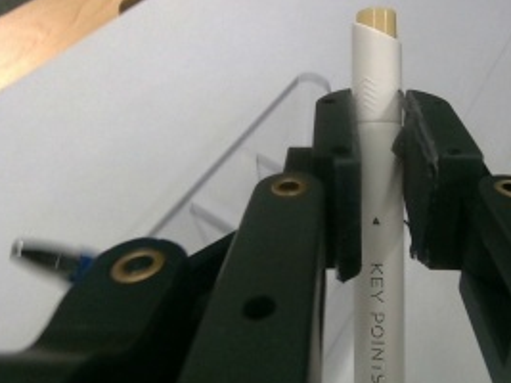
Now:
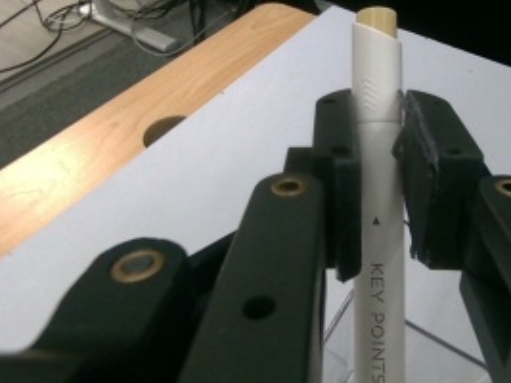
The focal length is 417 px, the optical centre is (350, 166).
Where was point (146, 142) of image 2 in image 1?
[120, 10]
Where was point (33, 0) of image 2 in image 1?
out of view
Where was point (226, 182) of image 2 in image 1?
[199, 44]
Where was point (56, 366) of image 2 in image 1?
on the gripper
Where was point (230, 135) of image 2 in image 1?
[203, 5]
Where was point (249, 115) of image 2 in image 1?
out of view
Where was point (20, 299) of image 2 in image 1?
[18, 123]
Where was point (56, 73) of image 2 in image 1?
out of view
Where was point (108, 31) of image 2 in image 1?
out of view
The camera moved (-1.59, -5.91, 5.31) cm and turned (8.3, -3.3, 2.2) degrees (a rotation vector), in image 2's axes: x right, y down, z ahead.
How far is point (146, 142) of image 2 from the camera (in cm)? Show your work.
In image 1: (120, 10)
Lens distortion: small
Without the rotation = (120, 10) rotated by (-8.3, 3.3, -2.2) degrees = (154, 87)
Disparity in y = 87 − 142 = -55 px
Pixels from centre = 87 − 166 = -79 px
Depth = (focal length × move down − pixels from centre × move ahead) / disparity = (417 × (-5.91) − (-79) × 5.31) / (-55) = (-2464.47 − (-419.49)) / (-55) = -2044.98 / (-55) = 37.2 cm
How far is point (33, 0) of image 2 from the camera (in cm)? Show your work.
In image 1: out of view, so can't triangulate
Estimated depth ≈ 166.5 cm
